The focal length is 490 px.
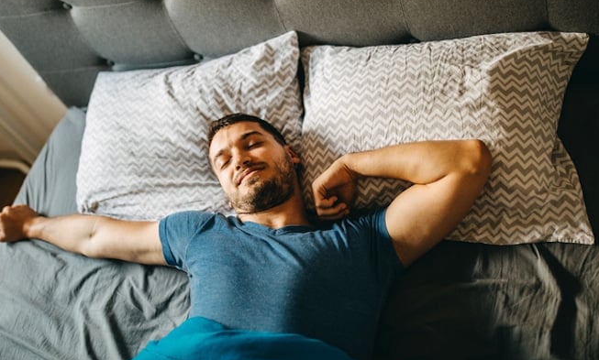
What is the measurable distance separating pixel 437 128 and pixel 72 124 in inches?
51.4

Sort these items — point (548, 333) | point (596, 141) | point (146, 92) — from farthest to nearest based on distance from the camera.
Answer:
point (146, 92) → point (596, 141) → point (548, 333)

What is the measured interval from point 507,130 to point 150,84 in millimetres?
1025

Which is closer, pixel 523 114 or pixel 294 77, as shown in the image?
pixel 523 114

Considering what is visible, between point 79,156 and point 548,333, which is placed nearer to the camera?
point 548,333

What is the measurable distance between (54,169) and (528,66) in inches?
58.5

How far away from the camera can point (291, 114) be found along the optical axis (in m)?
1.42

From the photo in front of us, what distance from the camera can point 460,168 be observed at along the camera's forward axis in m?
1.10

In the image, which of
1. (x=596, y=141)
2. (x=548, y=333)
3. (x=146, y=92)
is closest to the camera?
(x=548, y=333)

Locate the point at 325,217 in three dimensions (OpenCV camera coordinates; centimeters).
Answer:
(7, 10, 127)

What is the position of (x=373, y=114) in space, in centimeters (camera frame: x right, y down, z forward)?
(19, -17, 127)

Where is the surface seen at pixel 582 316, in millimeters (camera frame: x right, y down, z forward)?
(586, 283, 1058)

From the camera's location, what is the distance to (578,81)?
1.37m

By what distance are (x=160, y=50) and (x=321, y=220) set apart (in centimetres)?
79

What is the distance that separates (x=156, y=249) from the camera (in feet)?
4.33

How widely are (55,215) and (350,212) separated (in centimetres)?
95

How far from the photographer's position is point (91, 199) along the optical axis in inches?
58.4

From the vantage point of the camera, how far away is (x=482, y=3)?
1.22 meters

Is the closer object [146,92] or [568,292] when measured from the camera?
[568,292]

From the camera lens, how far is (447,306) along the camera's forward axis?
1132mm

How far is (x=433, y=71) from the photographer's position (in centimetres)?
124

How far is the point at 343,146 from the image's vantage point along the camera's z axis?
1295 millimetres

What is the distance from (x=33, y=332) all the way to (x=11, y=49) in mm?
1177
